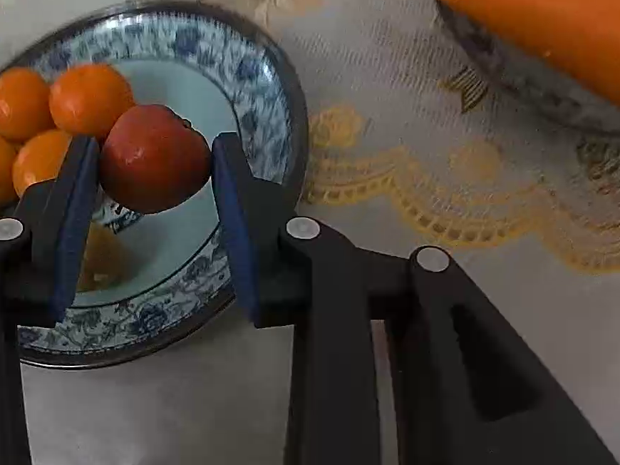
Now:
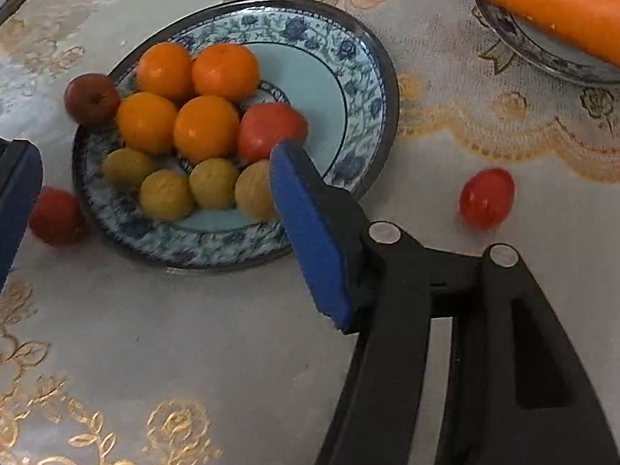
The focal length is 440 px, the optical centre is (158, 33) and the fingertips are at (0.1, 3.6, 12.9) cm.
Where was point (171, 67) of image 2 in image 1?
[24, 97]
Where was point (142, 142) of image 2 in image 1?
out of view
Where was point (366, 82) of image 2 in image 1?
[269, 114]
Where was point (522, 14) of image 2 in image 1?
[500, 29]
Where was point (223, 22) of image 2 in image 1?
[103, 31]
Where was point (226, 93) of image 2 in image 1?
[85, 130]
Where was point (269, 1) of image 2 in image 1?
[163, 4]
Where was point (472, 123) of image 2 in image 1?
[424, 182]
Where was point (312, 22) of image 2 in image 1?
[207, 32]
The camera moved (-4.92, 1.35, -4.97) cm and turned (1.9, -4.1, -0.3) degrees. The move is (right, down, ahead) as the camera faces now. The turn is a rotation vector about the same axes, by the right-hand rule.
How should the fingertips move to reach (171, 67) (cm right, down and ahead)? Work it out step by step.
Match in image 1: (24, 97)
Lens distortion: small
Without the rotation = (24, 97) rotated by (-1.9, 4.1, 0.3) degrees = (57, 110)
Shift in x = 57 - 171 = -114 px
Pixels from centre = 57 - 158 = -101 px
Depth = (focal length * move right - pixels from centre * move ahead) / shift = (440 * (-4.92) - (-101) * (-4.97)) / (-114) = (-2164.8 - 501.97) / (-114) = -2666.77 / (-114) = 23.4 cm
Right of the camera = (x - centre x) * depth / focal length = (171 - 158) * 23.4 / 440 = 0.7 cm
Down from the camera = (y - centre y) * depth / focal length = (67 - 33) * 23.4 / 440 = 1.8 cm
Offset = (right, down, depth) - fingertips = (0.7, 1.8, 23.4) - (0.1, 3.6, 12.9) = (0.6, -1.8, 10.5) cm
Between the fingers? no
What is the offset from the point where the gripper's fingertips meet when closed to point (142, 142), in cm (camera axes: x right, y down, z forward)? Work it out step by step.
Match in image 1: out of view, so can't triangulate
Estimated depth ≈ 21.5 cm
Right of the camera ≈ -0.8 cm
Down from the camera ≈ 5.5 cm
Offset = (right, down, depth) - fingertips = (-0.8, 5.5, 21.5) - (0.1, 3.6, 12.9) = (-0.9, 1.9, 8.6) cm
Between the fingers? no
